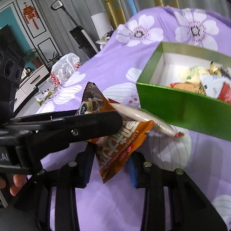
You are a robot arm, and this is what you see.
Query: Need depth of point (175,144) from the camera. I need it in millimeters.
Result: About 133 mm
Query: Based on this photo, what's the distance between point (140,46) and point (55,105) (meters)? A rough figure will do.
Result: About 0.39 m
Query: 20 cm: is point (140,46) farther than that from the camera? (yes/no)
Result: Yes
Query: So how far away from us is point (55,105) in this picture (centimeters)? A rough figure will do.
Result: About 27 cm
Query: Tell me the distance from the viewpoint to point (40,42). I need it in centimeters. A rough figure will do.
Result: About 138 cm
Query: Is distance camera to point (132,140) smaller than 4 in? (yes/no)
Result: Yes
